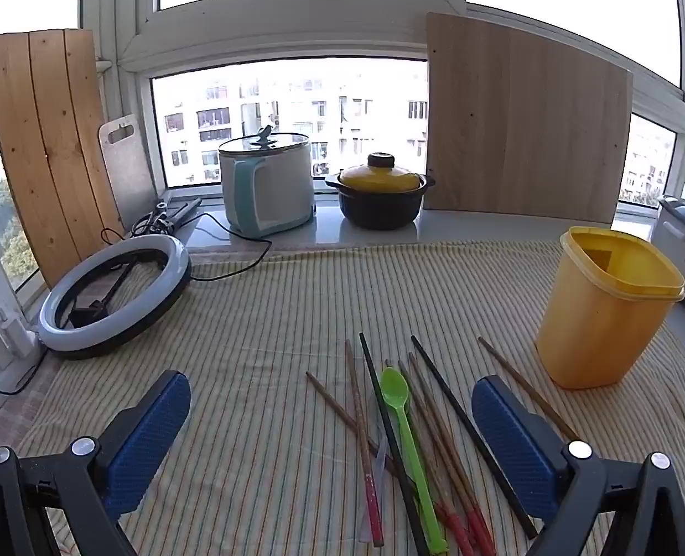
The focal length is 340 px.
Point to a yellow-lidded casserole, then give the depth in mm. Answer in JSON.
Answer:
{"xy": [382, 189], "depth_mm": 548}

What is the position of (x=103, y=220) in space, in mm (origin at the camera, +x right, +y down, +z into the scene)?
(-448, -109, 522)

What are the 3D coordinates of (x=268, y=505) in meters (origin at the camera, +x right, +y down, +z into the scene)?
(-0.053, 0.169, 0.209)

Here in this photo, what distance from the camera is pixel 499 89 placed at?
551mm

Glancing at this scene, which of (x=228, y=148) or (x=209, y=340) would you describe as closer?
(x=209, y=340)

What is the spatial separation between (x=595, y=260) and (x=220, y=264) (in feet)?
1.608

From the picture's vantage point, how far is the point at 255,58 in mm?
572

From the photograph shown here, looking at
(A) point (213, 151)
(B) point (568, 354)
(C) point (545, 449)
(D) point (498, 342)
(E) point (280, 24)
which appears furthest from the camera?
(A) point (213, 151)

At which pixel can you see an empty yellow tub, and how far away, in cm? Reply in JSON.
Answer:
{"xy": [603, 311], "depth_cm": 22.8}

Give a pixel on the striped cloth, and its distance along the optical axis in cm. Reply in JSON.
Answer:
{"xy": [271, 316], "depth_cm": 39.3}

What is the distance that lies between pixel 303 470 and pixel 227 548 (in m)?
0.090

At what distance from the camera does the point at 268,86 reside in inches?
25.18

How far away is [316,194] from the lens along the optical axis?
73.6 cm

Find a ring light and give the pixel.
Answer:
(117, 300)

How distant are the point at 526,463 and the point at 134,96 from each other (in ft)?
2.733

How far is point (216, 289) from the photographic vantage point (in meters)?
0.437

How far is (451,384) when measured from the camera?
0.310 meters

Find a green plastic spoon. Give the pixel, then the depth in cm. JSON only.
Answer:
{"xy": [407, 441], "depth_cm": 24.6}

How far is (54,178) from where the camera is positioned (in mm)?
380

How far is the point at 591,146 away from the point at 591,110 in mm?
88

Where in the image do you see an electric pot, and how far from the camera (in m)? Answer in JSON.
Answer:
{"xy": [269, 184], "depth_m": 0.517}

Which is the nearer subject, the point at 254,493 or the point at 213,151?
the point at 254,493

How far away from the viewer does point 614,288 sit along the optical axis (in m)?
0.211
